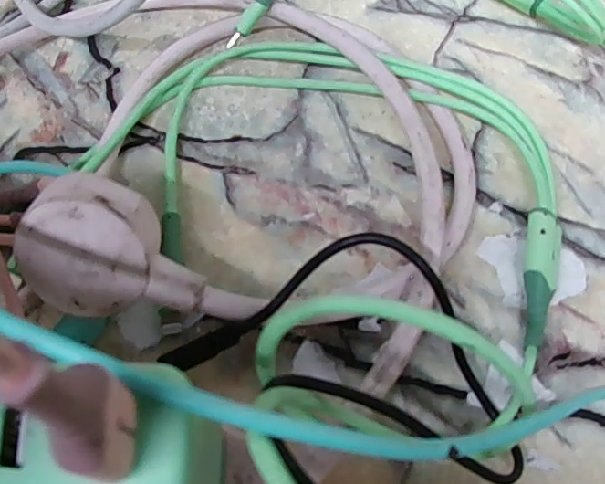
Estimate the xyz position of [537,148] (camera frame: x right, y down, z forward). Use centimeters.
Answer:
(8.1, -3.3, 19.7)

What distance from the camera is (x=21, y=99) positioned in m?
0.217

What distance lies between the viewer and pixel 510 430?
0.146m

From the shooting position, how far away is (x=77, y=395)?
7.2 cm

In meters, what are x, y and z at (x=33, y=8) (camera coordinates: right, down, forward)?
(-0.108, -0.099, 0.222)

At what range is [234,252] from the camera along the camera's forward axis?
0.184 m

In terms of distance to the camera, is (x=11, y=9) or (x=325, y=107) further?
(x=11, y=9)

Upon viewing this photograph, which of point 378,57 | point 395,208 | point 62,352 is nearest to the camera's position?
point 62,352

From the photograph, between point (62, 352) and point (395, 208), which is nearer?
point (62, 352)

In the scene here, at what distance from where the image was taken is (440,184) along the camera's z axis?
0.189 meters

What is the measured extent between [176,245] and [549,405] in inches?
4.74

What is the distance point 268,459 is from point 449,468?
0.078 m

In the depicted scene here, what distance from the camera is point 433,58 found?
220mm

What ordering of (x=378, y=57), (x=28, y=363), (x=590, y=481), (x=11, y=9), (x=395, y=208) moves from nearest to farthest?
1. (x=28, y=363)
2. (x=590, y=481)
3. (x=395, y=208)
4. (x=378, y=57)
5. (x=11, y=9)

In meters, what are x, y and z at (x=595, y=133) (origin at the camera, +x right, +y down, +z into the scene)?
(0.109, -0.042, 0.204)

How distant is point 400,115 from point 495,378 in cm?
9.0

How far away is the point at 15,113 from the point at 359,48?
13.1cm

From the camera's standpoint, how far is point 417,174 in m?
0.195

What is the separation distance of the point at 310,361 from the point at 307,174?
0.061 meters

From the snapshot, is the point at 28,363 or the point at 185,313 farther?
the point at 185,313

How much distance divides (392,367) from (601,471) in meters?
0.071

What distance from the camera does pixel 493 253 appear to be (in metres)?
0.183

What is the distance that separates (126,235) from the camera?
0.461 feet
